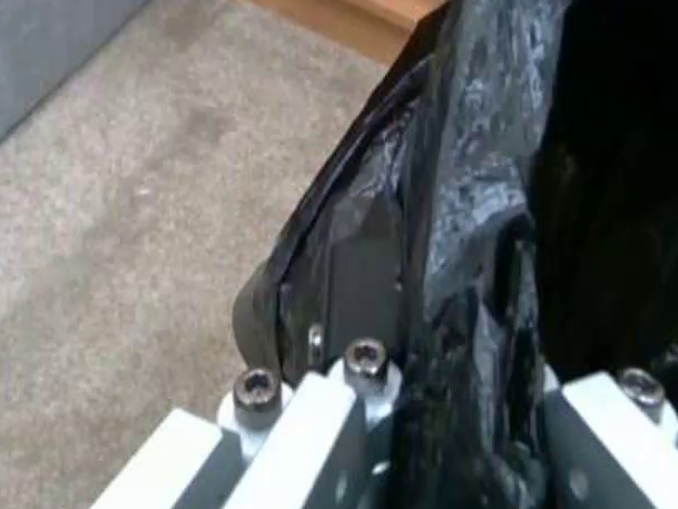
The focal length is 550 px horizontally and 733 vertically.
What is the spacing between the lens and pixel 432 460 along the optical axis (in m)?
0.088

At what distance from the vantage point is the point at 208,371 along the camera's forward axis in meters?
0.449

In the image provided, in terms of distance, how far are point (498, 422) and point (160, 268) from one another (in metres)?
0.451

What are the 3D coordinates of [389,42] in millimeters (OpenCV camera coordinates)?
(67, -211, 716)

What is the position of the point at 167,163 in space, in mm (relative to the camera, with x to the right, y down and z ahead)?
(-178, -71, 567)

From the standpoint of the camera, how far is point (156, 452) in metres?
0.082

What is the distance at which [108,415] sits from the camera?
0.415 metres

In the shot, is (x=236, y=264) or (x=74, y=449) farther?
(x=236, y=264)

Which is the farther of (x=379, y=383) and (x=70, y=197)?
(x=70, y=197)

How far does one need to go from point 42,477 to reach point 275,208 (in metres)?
0.269

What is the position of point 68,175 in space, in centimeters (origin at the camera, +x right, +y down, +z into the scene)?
(-26.3, -5.8, 53.4)

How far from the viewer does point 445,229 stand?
0.091 meters

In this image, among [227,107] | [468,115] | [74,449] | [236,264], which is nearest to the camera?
[468,115]

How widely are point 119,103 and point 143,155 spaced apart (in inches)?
2.79

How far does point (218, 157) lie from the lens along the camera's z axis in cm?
58.4

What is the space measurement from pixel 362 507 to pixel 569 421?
0.120ft

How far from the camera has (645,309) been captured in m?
0.216

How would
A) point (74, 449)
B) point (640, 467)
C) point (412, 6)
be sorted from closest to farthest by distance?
point (640, 467), point (74, 449), point (412, 6)

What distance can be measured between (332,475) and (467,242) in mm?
35

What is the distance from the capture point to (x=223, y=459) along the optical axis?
0.280 feet

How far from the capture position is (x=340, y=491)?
0.281 ft

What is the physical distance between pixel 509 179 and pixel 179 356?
40.1 cm

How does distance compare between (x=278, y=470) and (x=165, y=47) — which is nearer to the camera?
(x=278, y=470)
